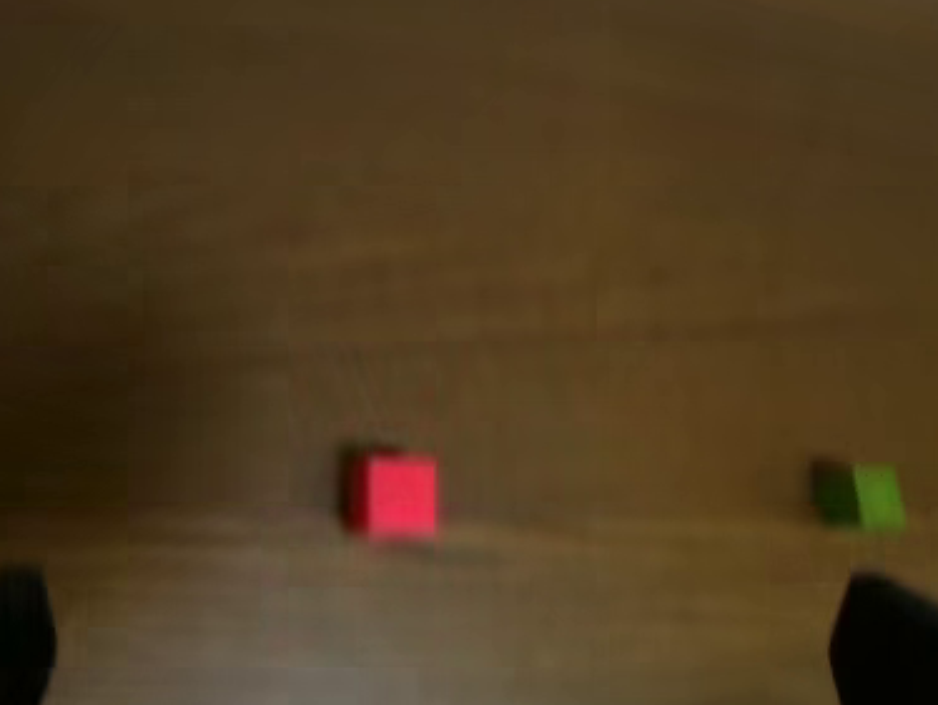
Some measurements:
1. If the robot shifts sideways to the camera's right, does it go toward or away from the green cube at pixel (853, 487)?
Toward
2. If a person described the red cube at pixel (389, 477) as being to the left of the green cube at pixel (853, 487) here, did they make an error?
No
